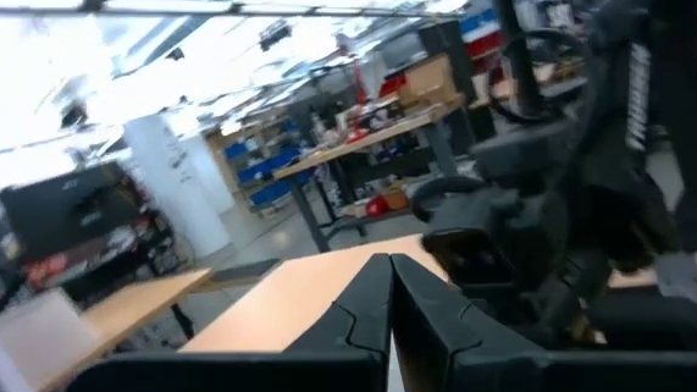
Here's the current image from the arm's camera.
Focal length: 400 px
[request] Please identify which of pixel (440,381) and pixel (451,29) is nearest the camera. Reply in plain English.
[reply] It's pixel (440,381).
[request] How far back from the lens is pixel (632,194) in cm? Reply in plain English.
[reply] Estimated at 26.8 centimeters.
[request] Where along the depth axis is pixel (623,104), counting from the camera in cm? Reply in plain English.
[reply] That's 31.0 centimeters.
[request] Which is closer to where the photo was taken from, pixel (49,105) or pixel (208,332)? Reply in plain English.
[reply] Pixel (208,332) is closer.
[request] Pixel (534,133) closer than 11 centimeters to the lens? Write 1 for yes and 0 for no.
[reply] 0
